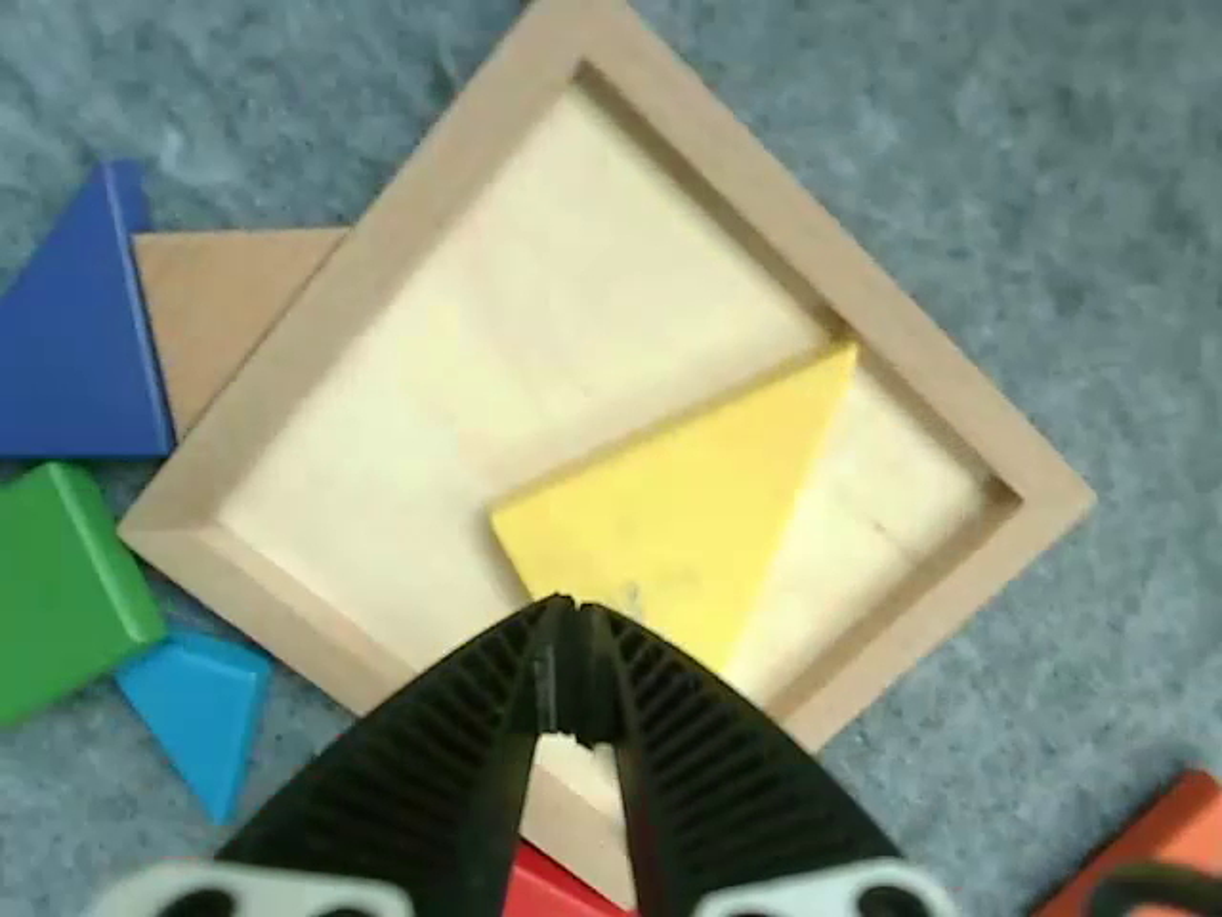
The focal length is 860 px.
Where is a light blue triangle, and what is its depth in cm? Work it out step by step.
Pixel: (193, 698)
Endpoints: (165, 751), (269, 677)
Size in the image = √((269 - 165)² + (751 - 677)²) = 128 px
Real size ≈ 2.4 cm
Depth = focal length · real size / size in the image = 860 · 2.4 / 128 = 16.1 cm
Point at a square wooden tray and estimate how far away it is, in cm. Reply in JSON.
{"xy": [384, 258], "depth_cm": 13.8}
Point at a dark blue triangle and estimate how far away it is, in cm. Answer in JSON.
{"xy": [86, 325], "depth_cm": 14.1}
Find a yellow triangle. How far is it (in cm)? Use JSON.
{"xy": [697, 505], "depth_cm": 15.0}
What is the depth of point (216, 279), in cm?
13.9
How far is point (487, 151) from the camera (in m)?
0.134
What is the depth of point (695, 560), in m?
0.153
